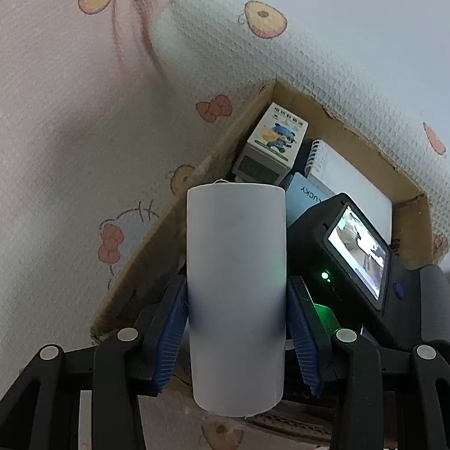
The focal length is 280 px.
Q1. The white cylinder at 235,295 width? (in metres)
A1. 0.039m

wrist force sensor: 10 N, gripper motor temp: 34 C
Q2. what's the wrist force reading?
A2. The wrist force reads 10 N.

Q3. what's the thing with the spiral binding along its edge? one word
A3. Notebook

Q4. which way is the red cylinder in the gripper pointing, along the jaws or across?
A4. It's white, not red.

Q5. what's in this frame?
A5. A gripper holds a plain cylinder over an open cardboard box of assorted items, including a black device with a lit screen, on a patterned fabric.

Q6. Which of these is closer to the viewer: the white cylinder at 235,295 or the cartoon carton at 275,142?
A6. The white cylinder

